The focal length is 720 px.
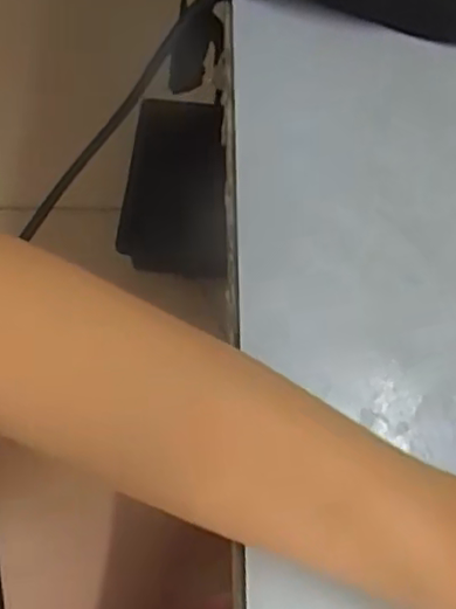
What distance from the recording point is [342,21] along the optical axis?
372mm

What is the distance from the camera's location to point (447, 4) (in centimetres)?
37.3

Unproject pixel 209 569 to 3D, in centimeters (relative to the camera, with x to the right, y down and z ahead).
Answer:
(-2.1, 31.6, 86.7)

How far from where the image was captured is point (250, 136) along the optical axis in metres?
0.35

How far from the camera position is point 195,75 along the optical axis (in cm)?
50.1

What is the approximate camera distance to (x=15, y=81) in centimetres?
166.5

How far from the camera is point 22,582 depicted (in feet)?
1.29

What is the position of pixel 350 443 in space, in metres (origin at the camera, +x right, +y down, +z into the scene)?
(0.041, 0.046, 0.243)

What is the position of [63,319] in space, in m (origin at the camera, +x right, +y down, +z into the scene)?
(-0.056, 0.005, 0.246)

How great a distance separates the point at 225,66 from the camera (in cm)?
37.9

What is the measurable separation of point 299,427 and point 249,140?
16.2 cm

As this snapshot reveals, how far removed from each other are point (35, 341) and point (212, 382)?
6.2cm

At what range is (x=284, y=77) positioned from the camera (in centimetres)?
36.7

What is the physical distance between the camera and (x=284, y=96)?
361 millimetres
